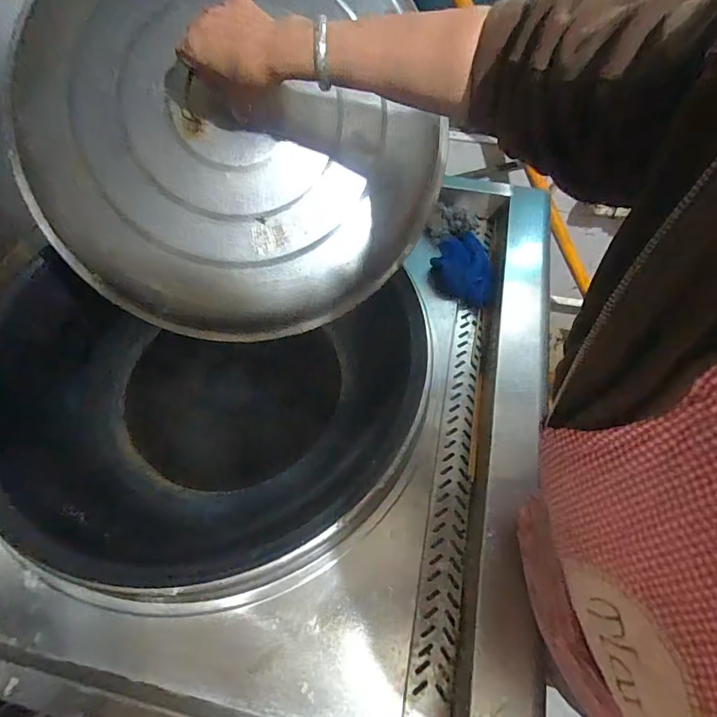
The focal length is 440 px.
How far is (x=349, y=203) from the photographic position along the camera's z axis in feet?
1.921

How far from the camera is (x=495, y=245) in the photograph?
85.0cm

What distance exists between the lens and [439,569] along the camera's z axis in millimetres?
577

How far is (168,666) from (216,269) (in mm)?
479

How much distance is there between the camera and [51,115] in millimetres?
536

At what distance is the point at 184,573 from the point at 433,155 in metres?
0.629

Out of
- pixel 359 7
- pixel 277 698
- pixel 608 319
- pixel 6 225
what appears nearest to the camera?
pixel 608 319

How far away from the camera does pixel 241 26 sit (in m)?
0.415

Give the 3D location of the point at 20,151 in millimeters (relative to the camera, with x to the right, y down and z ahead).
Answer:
(-421, -258, 549)

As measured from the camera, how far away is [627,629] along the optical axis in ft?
0.799

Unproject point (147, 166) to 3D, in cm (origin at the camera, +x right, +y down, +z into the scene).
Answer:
(-25.7, -23.4, 53.7)

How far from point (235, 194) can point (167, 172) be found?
0.084 m

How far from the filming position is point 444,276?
2.621 ft

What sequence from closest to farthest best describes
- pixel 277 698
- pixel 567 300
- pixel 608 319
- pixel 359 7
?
pixel 608 319 → pixel 277 698 → pixel 359 7 → pixel 567 300

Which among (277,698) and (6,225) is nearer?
(277,698)

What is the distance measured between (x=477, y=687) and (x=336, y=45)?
66.0cm

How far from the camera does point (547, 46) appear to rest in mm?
306

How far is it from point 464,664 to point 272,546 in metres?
0.272

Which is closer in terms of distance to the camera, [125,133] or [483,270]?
[125,133]

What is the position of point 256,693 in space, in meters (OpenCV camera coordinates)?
(-0.118, 0.384, 0.507)

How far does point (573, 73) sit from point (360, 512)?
1.606 feet

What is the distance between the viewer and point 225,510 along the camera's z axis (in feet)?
2.032

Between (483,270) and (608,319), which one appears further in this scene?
(483,270)
